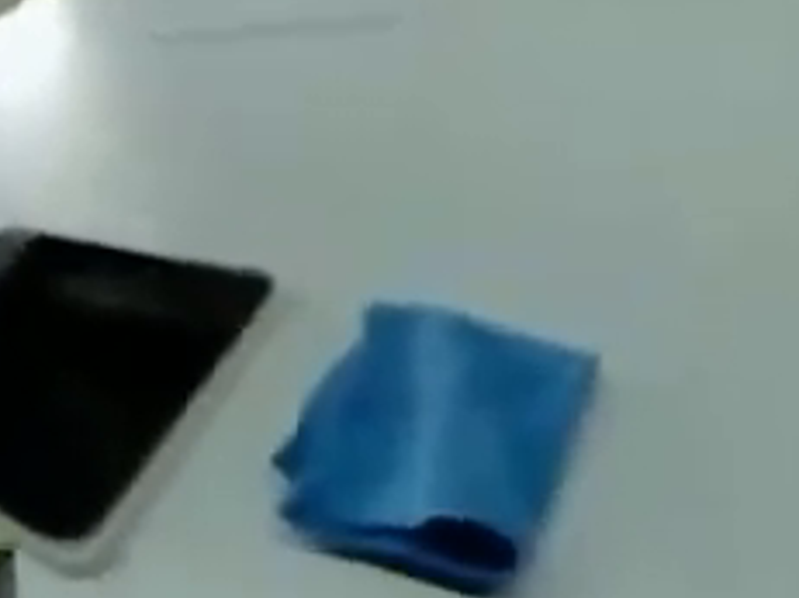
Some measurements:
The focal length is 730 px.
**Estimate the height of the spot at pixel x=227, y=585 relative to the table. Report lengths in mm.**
Around 0 mm

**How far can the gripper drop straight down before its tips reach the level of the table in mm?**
Around 89 mm

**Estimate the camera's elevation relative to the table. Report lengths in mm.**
Around 210 mm

